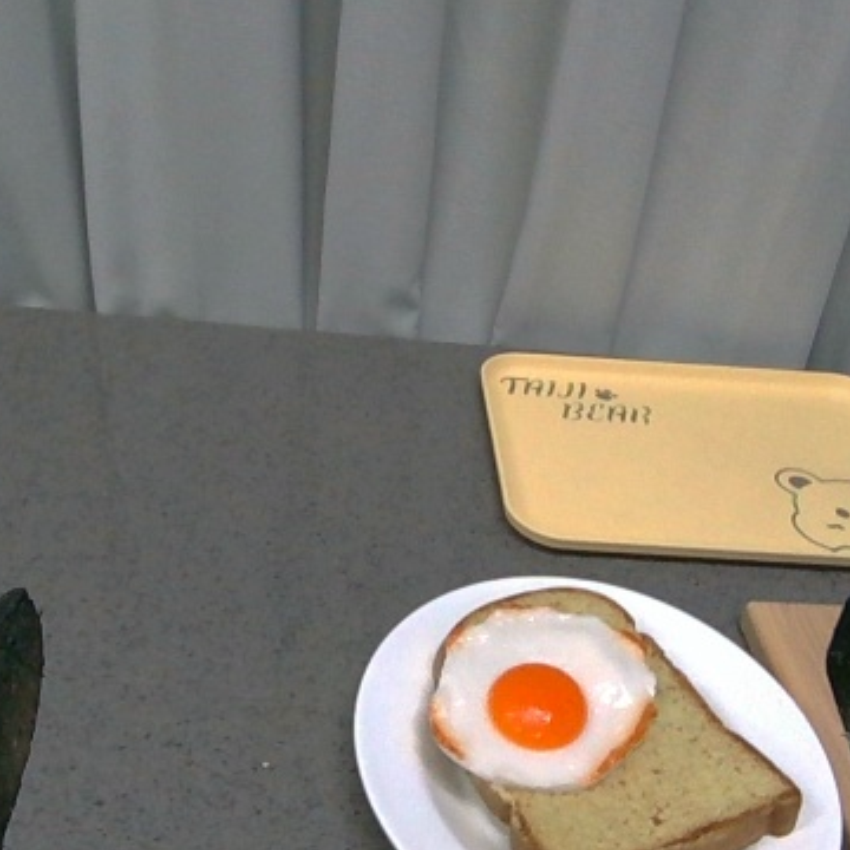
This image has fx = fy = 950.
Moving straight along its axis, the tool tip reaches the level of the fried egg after 8.0 in.
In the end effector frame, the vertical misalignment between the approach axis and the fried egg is 8.2 in down.
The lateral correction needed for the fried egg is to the right.
